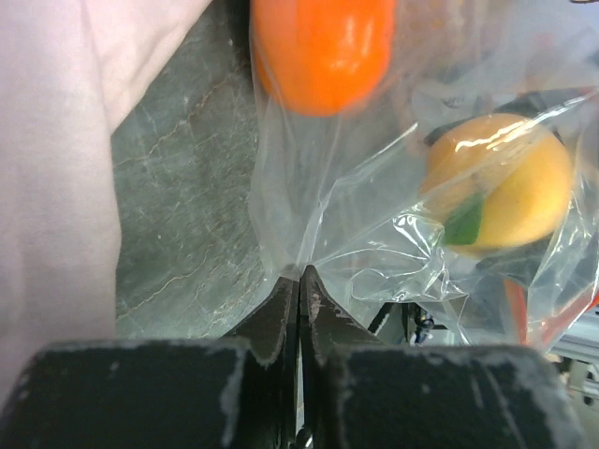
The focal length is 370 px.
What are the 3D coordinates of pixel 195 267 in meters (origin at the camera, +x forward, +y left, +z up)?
(0.159, 0.048, -0.019)

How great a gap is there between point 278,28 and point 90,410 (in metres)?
0.152

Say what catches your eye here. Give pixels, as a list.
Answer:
- yellow fruit [496, 182]
- film [309, 245]

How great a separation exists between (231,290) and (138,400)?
0.154 m

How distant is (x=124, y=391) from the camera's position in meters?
0.031

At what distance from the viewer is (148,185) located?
13.5 centimetres

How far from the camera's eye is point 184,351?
0.033 metres

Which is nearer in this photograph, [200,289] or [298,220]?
[200,289]

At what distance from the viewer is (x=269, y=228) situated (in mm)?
191

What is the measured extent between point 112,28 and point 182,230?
0.249ft

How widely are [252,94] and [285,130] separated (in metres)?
0.024

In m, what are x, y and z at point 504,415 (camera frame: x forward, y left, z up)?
(0.030, -0.016, -0.016)

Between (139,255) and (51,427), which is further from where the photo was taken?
(139,255)

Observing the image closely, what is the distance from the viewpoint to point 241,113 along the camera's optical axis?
17.5 centimetres

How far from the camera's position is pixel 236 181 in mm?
176

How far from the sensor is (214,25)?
15.4 centimetres

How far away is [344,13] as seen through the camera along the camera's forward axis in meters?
0.143

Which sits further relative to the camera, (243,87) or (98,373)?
(243,87)
